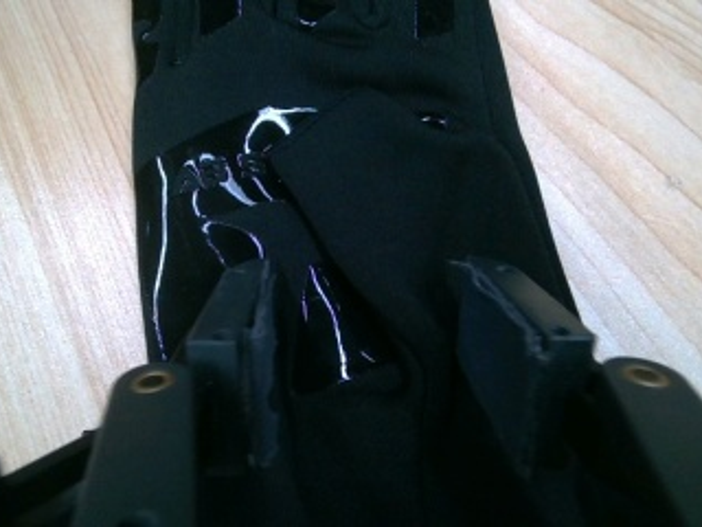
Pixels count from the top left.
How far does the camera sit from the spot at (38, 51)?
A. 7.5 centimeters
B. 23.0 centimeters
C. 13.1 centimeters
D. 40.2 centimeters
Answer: C
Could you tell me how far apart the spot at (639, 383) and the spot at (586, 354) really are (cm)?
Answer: 0.7 centimeters
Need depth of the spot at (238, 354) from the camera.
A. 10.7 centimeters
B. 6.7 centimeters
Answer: B
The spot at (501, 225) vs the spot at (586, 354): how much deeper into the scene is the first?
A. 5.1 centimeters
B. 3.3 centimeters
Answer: B
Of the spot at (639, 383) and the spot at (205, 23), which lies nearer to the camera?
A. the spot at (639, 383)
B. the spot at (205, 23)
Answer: A
